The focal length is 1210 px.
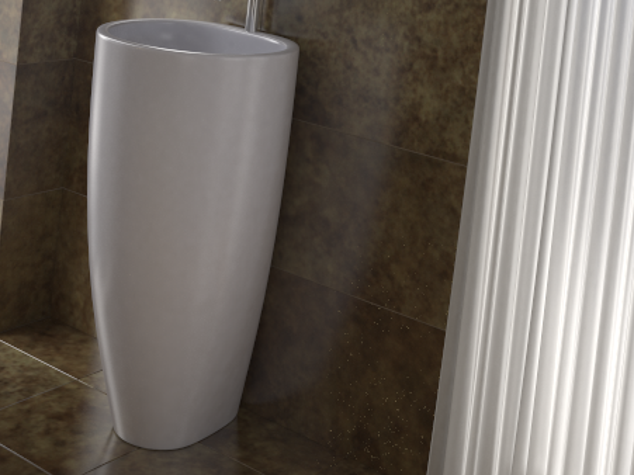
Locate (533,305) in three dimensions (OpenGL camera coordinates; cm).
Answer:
(43, -13, -257)

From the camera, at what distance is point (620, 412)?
2511 millimetres

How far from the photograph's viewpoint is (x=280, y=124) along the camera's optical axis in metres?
2.72

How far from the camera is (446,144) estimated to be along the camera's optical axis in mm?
2673

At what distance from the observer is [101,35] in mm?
2646

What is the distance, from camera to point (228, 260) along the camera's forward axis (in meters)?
2.74

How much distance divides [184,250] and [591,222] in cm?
84

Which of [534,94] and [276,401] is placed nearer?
[534,94]

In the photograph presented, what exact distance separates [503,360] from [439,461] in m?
0.27

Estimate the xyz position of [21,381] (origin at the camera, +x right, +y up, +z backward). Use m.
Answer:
(-0.71, -0.33, -3.17)

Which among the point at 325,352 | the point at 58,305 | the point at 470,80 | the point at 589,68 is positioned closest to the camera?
the point at 589,68

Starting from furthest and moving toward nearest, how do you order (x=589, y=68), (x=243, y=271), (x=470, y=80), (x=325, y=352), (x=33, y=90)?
(x=33, y=90), (x=325, y=352), (x=243, y=271), (x=470, y=80), (x=589, y=68)

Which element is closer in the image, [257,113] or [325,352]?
[257,113]

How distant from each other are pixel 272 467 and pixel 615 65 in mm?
1184

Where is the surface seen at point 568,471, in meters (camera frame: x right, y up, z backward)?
(0.49, -0.43, -2.60)

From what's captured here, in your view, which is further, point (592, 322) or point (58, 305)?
point (58, 305)

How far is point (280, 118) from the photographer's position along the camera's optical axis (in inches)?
107

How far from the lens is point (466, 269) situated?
2653mm

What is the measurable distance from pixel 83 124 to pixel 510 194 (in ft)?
4.32

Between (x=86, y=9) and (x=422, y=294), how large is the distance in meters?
1.21

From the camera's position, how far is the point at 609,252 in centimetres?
245

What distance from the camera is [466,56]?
8.53 feet

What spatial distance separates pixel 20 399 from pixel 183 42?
0.90 metres
